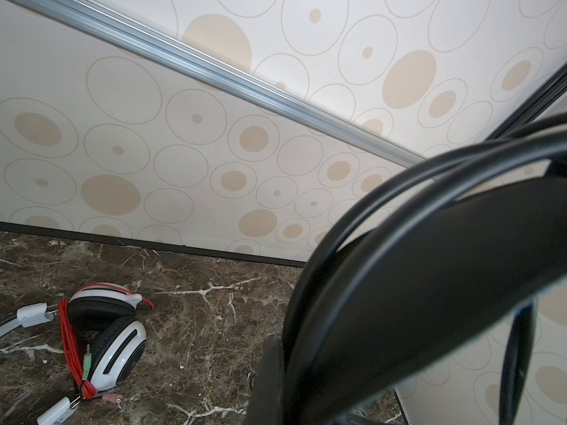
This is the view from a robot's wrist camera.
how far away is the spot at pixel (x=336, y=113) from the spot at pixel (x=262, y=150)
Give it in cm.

Straight line: 16.5 cm.

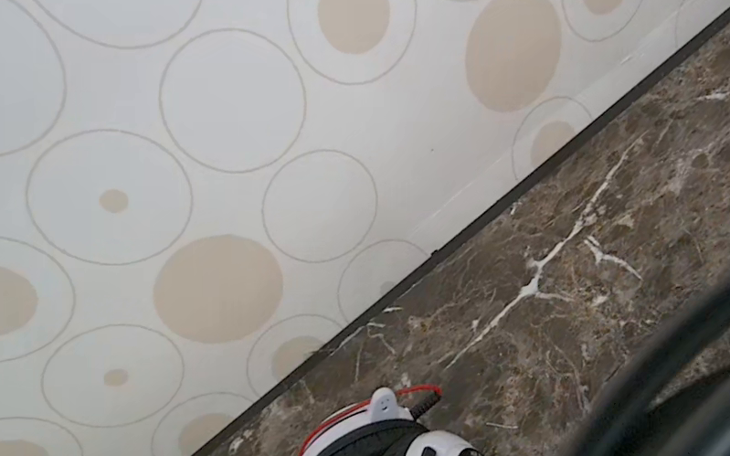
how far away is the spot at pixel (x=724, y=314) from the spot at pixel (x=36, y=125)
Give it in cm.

Straight line: 48.3 cm.

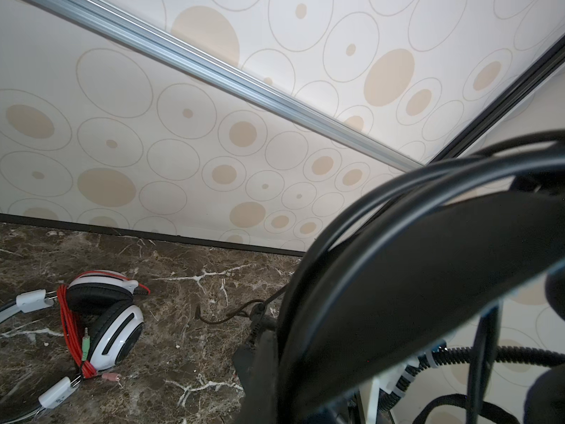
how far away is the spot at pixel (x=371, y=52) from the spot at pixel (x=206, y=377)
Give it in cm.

Straight line: 66.5 cm.

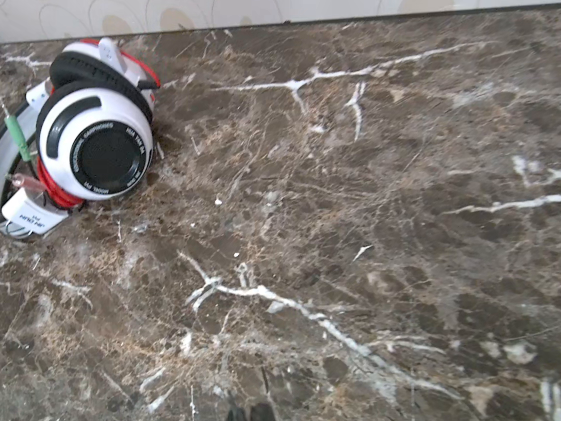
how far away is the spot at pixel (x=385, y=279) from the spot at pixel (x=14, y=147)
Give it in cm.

Straight line: 44.2 cm.

